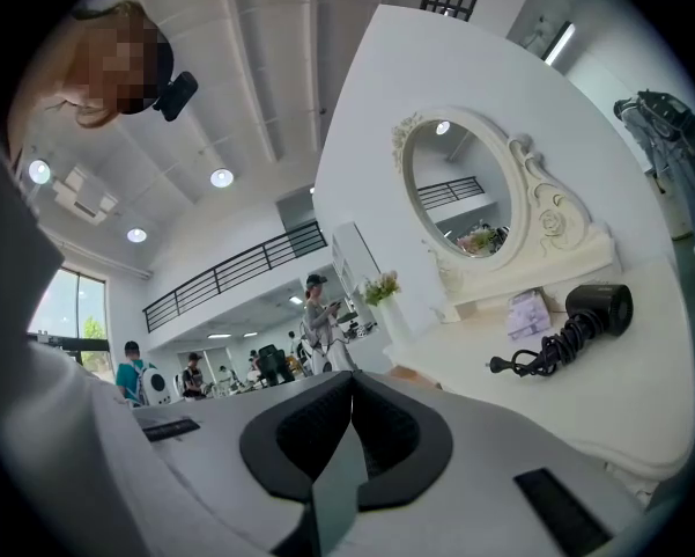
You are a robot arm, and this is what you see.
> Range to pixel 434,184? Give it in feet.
2.1
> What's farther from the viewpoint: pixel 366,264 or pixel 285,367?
pixel 285,367
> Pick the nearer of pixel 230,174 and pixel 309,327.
pixel 309,327
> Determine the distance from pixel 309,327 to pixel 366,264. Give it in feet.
3.0
